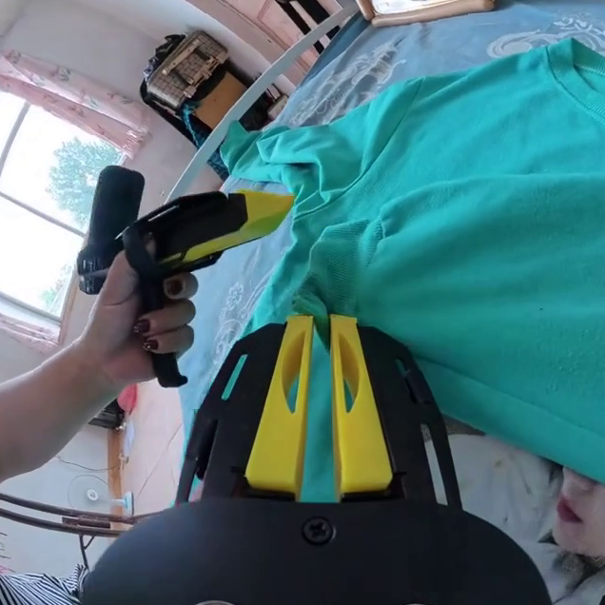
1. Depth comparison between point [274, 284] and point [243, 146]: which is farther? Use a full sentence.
Out of point [274, 284] and point [243, 146], the one further from the camera is point [243, 146].
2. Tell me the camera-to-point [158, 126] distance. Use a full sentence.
Point [158, 126] has a depth from the camera of 92in.
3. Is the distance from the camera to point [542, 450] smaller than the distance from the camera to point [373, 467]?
No.
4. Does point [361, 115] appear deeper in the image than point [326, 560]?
Yes.
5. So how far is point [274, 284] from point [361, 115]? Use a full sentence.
In the real scene, point [274, 284] and point [361, 115] are separated by 12in, point to point.
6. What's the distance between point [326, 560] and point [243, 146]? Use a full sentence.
The straight-line distance between point [326, 560] and point [243, 146] is 30in.
